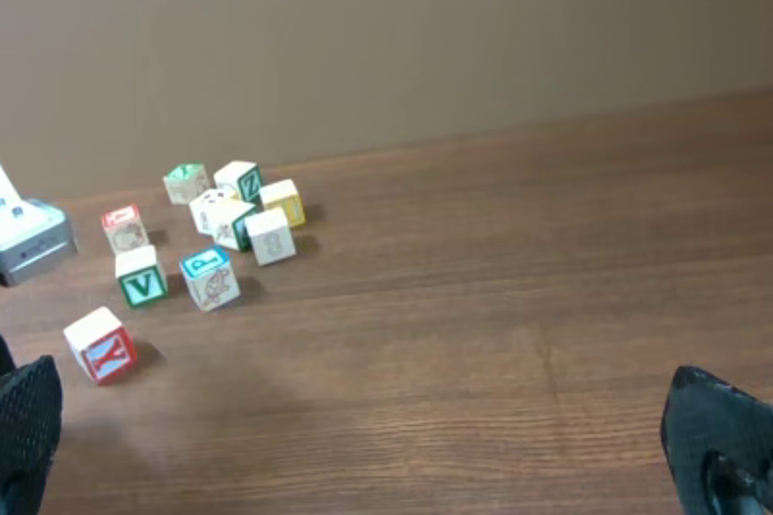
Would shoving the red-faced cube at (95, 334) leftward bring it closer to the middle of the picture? no
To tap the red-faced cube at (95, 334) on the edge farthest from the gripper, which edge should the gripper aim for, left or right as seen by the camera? left
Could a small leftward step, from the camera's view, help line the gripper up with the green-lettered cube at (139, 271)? yes
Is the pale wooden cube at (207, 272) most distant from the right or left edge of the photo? right
